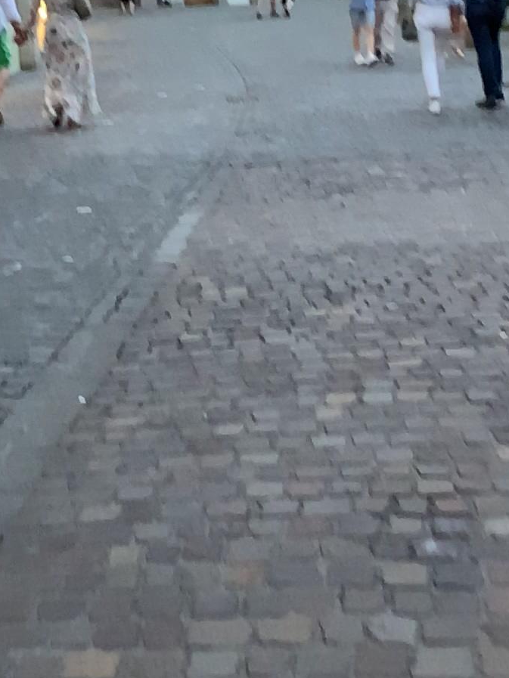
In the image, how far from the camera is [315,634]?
2501 mm

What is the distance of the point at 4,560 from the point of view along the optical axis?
9.63 feet

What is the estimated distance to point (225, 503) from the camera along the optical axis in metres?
3.12

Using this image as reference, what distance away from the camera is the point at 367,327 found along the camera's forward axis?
175 inches

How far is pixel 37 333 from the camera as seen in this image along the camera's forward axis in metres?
4.63

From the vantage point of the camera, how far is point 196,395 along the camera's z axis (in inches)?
153

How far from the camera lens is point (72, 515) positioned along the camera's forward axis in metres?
3.15

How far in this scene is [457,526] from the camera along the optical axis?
292 centimetres
